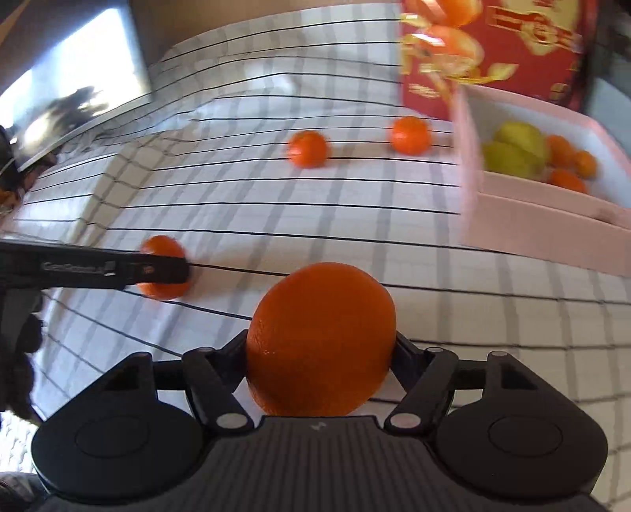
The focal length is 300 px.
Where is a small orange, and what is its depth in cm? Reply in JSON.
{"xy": [323, 329], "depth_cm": 10.0}
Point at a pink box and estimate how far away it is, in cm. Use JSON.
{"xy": [527, 217], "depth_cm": 16.3}
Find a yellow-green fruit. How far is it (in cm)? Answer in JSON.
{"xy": [524, 136], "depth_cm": 19.9}
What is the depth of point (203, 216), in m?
0.28
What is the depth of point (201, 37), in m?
0.38
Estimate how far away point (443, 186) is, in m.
0.25
